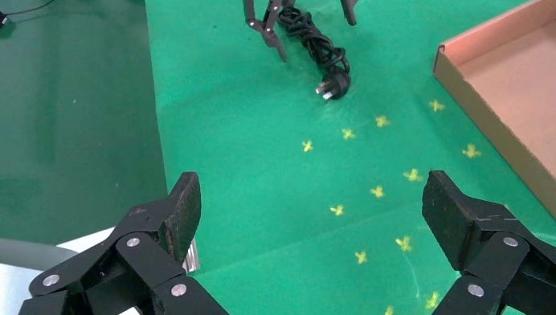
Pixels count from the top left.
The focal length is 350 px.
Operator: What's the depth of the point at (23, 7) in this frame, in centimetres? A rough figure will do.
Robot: Approximately 220 centimetres
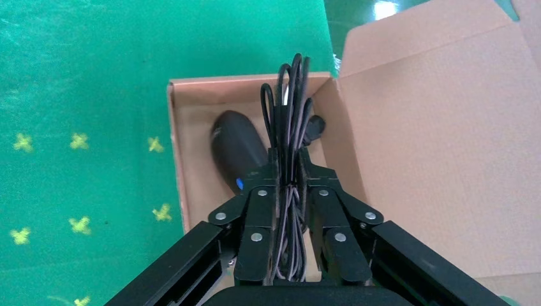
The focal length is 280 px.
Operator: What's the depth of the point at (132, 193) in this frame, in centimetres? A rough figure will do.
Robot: Approximately 28 centimetres
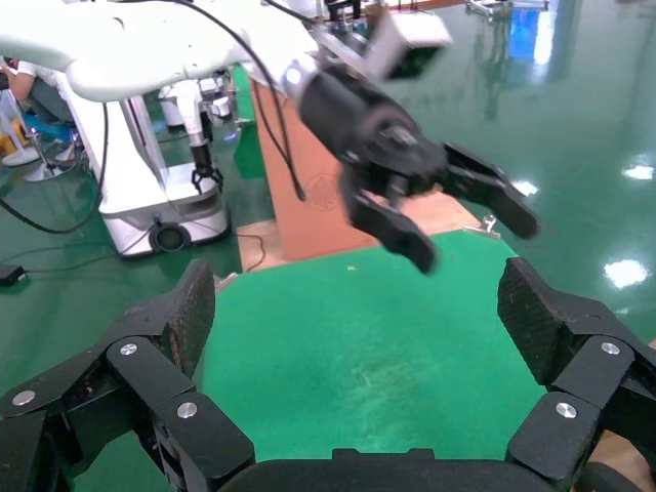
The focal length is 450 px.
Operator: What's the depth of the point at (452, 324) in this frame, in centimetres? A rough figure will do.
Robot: Approximately 73 centimetres
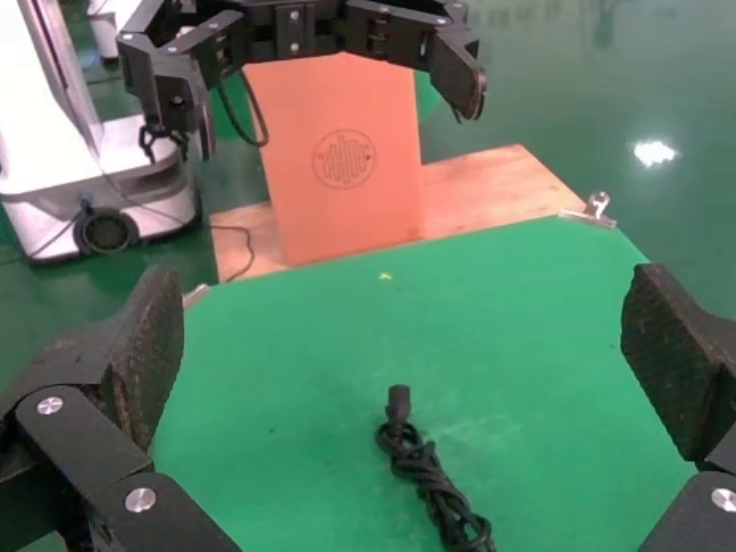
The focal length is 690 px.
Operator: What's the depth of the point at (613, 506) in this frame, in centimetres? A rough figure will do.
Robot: Approximately 59 centimetres
